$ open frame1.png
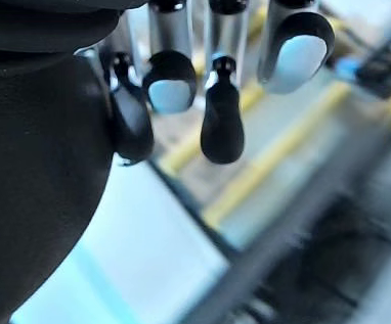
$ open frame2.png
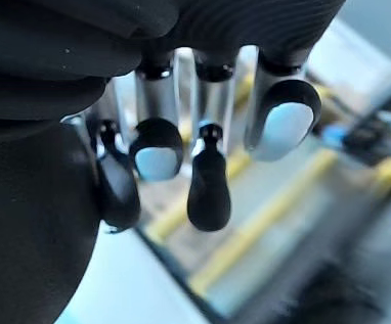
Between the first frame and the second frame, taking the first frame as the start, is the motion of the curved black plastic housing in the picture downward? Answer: Yes.
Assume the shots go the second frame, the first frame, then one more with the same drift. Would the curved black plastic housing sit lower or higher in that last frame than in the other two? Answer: Higher.
